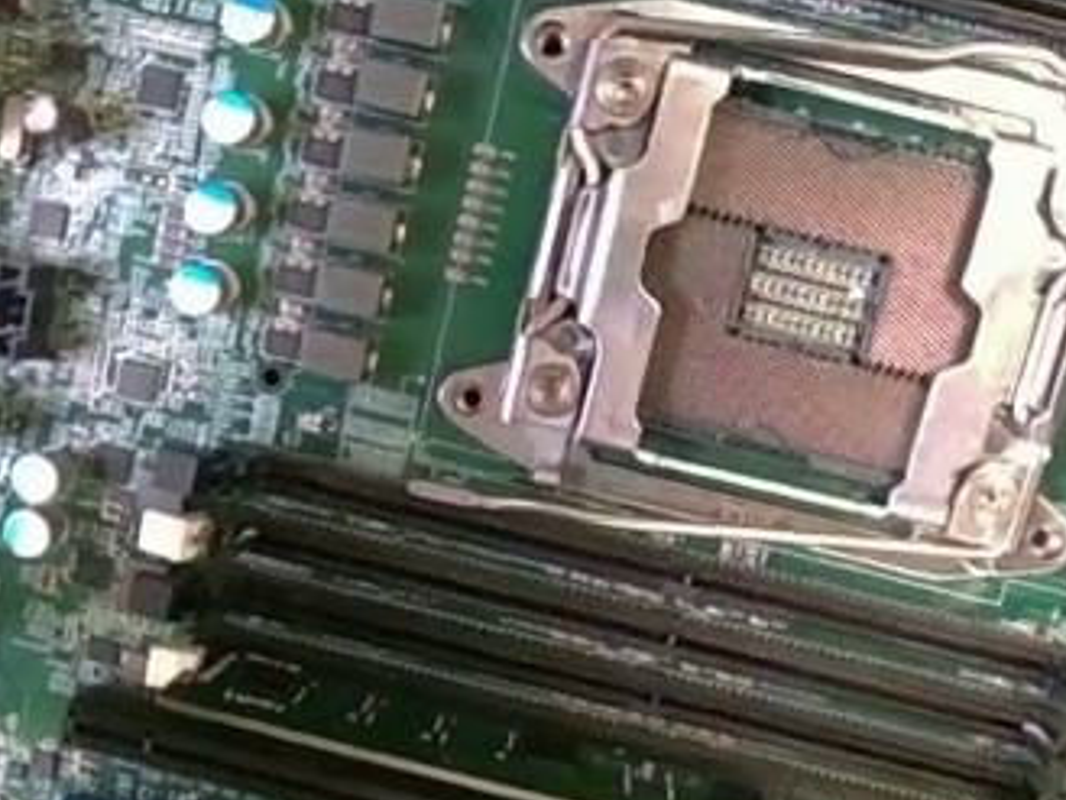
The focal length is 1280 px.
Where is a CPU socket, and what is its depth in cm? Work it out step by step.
Pixel: (827, 247)
Edge pixels: (748, 526), (838, 38)
Size in the image = sqrt((838 - 748)**2 + (526 - 38)**2) = 496 px
True size ~ 7.4 cm
Distance = focal length * true size / size in the image = 1280 * 7.4 / 496 = 19.1 cm
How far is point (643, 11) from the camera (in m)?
0.190
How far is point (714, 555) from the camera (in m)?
0.204
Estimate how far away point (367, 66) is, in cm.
19.1
